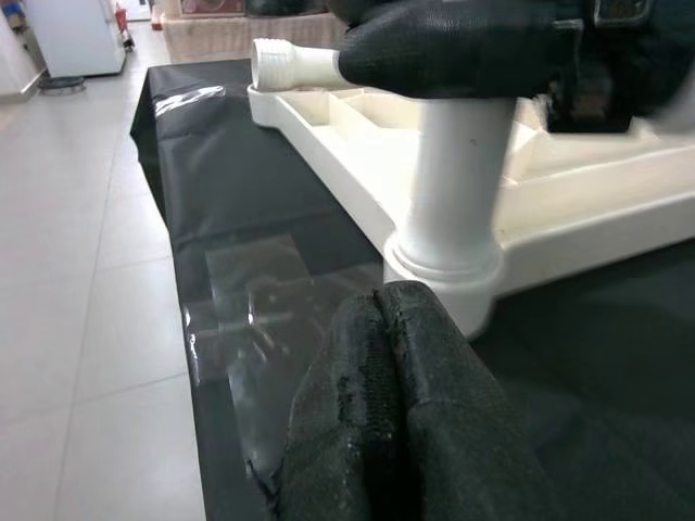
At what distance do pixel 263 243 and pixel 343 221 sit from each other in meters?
0.058

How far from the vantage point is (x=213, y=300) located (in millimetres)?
234

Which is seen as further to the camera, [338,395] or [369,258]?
[369,258]

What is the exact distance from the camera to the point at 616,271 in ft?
0.835

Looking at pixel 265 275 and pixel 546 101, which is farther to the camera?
pixel 265 275

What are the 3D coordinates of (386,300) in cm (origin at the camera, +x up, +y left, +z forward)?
(-0.7, -0.6, 8.3)

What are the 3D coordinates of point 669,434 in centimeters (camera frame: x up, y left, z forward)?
(-6.6, -12.3, 17.2)

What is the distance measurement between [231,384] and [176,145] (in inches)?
11.69

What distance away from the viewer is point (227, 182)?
0.348 m

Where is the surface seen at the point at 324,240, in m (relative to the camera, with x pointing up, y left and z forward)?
(0.016, 0.019, 0.285)

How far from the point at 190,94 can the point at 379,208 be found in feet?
1.262

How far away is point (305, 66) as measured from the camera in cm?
41.2

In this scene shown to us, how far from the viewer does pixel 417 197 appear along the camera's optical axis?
0.179 metres

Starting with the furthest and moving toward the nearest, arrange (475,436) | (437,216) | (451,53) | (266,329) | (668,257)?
(668,257)
(266,329)
(437,216)
(451,53)
(475,436)

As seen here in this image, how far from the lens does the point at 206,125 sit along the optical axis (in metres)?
0.450

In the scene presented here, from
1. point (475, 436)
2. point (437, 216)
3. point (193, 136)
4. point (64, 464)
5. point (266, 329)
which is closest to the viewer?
point (475, 436)

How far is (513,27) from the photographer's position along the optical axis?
10.9 centimetres

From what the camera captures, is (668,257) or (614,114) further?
(668,257)

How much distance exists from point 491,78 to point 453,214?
0.060 metres

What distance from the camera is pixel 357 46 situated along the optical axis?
0.390ft

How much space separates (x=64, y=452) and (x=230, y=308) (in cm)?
89.8

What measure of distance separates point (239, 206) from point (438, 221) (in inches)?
7.26

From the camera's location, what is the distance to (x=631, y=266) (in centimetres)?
25.9
